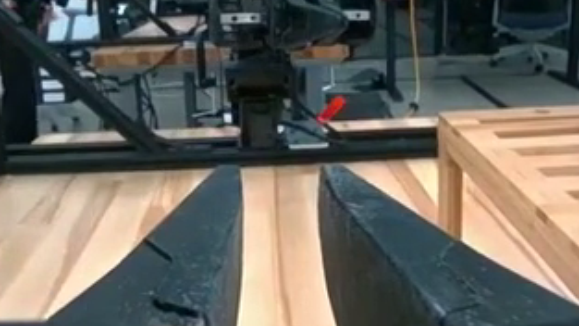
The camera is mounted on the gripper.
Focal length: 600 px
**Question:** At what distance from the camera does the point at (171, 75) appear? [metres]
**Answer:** 1.843 m.

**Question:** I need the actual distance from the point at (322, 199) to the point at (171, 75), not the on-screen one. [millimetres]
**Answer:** 1803 mm.

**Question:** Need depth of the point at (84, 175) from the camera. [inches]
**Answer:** 30.7 in.

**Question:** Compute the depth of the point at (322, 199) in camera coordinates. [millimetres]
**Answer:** 103 mm.

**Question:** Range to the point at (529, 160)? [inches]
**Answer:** 11.6 in.

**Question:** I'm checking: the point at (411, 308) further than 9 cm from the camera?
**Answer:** No.

